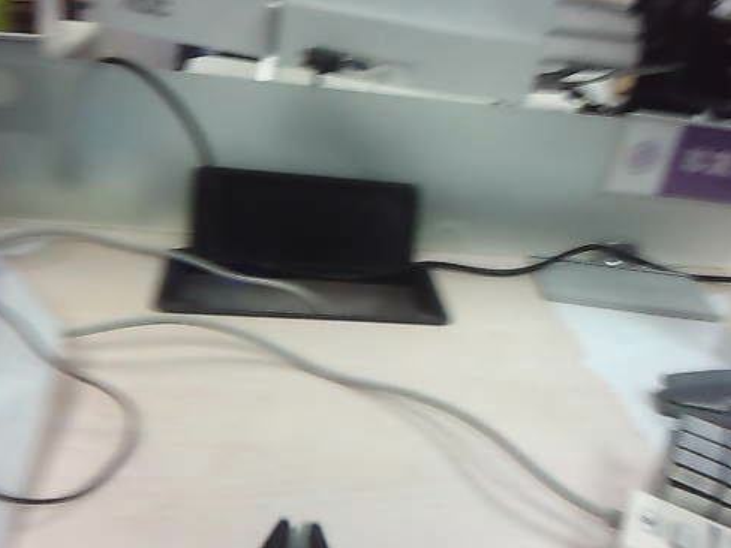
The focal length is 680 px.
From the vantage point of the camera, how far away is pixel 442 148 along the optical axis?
0.696 metres

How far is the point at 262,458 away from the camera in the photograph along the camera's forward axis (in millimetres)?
441

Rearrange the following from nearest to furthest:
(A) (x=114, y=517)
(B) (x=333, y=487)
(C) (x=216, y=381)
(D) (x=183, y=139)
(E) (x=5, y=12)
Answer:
(A) (x=114, y=517) → (B) (x=333, y=487) → (C) (x=216, y=381) → (D) (x=183, y=139) → (E) (x=5, y=12)

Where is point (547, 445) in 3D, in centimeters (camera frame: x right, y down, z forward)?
(13.0, 12.3, 49.1)

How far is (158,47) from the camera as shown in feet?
2.706

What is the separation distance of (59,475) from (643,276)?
0.604 meters

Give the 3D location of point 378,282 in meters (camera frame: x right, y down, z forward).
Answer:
(0.013, 0.008, 0.666)

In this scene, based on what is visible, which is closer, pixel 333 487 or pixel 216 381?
pixel 333 487

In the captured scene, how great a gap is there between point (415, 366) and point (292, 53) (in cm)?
43.1

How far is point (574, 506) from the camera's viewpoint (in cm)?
44.3

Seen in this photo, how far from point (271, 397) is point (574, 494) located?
215 millimetres

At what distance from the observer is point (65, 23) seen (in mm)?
867

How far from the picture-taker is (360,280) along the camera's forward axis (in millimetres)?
665

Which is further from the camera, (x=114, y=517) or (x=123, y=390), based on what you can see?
(x=123, y=390)

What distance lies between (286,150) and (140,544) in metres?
0.409

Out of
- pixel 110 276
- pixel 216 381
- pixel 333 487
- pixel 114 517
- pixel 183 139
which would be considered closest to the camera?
pixel 114 517

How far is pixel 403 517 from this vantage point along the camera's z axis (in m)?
0.416

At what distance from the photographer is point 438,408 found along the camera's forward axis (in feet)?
1.675

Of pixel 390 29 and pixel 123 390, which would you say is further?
pixel 390 29

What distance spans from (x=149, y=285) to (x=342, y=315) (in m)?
0.174

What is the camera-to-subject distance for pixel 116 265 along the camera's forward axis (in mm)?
630

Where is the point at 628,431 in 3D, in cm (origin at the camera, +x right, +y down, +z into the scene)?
(19.8, 11.9, 51.7)

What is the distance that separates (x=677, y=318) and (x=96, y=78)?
605 mm
